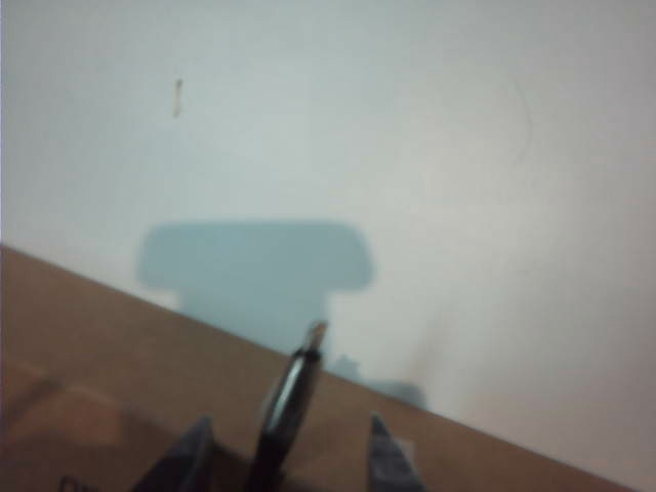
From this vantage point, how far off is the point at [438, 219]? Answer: That's 16.3 centimeters.
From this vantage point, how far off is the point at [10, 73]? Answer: That's 17.9 centimeters.
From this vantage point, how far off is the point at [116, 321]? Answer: That's 15.0 centimeters.
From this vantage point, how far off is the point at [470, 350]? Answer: That's 16.2 centimeters.
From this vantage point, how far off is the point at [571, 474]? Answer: That's 15.5 centimeters.
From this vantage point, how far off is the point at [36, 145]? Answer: That's 17.9 centimeters.
